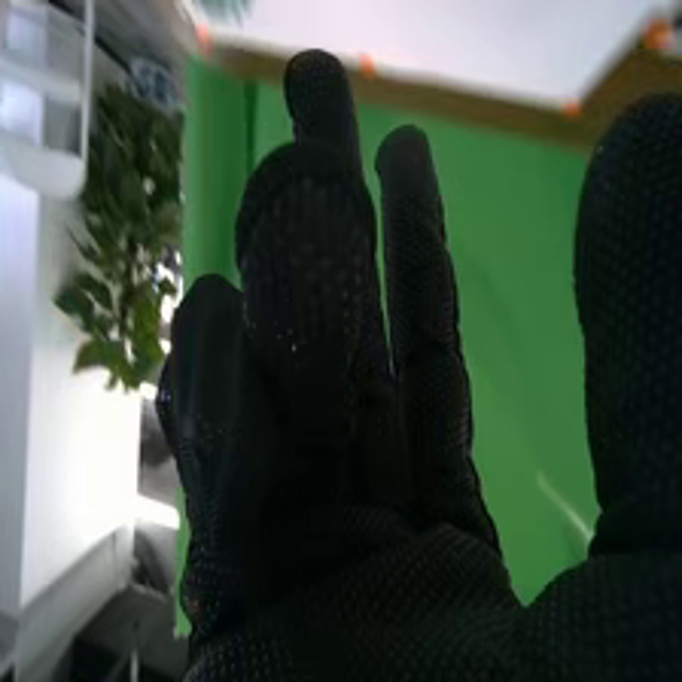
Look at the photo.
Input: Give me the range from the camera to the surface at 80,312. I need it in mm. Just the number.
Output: 2423
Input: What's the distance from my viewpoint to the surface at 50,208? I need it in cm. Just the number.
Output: 215.0
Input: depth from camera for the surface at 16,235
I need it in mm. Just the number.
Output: 2084
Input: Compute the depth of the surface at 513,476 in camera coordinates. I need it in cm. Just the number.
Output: 113.5
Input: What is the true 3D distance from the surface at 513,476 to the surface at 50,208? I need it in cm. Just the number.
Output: 271.7
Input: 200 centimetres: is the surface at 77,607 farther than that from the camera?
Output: yes
